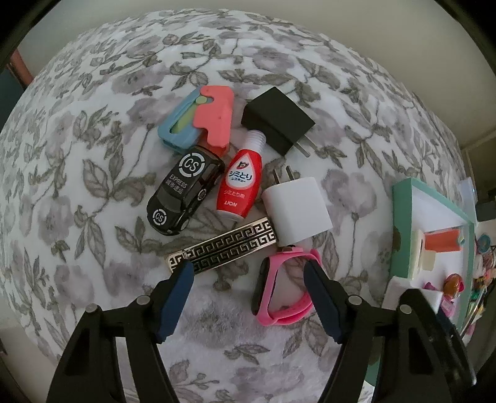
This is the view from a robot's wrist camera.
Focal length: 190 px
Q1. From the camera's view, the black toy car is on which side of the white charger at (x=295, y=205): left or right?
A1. left

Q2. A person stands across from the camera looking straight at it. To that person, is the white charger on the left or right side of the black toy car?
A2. left

